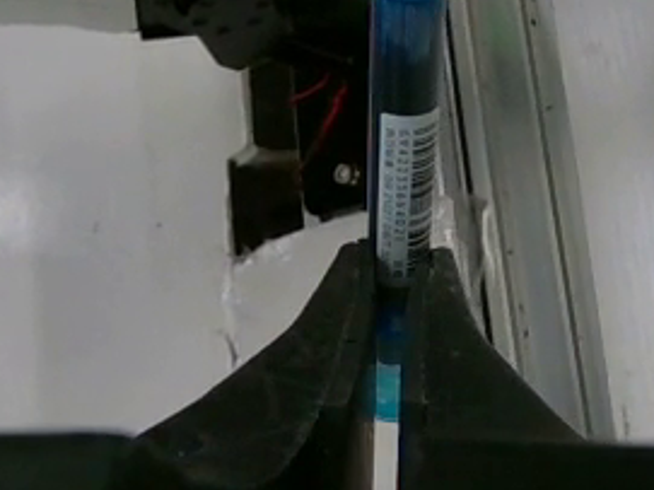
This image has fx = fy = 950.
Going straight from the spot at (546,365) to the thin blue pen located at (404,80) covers 30.6 centimetres.
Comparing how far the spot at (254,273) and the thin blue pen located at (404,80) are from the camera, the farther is the spot at (254,273).
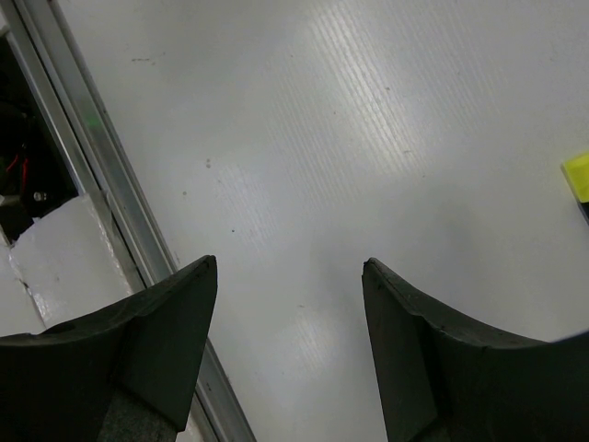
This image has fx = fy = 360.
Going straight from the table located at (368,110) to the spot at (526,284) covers 19.0 centimetres.
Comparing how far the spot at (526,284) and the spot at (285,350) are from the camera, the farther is the spot at (285,350).
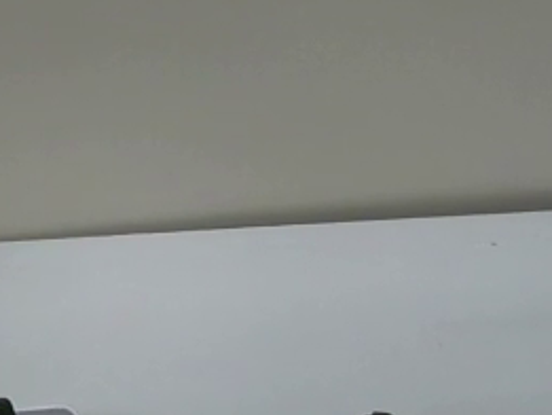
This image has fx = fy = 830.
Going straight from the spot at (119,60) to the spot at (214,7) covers 6.9 centimetres.
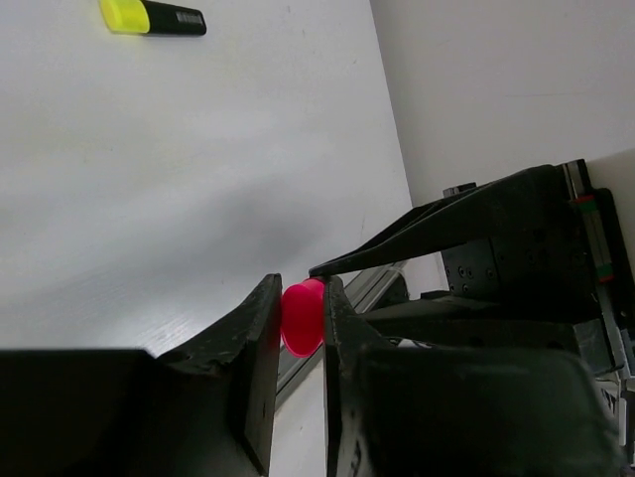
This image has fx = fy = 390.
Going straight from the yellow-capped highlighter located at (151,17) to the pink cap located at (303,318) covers 32.8 centimetres.
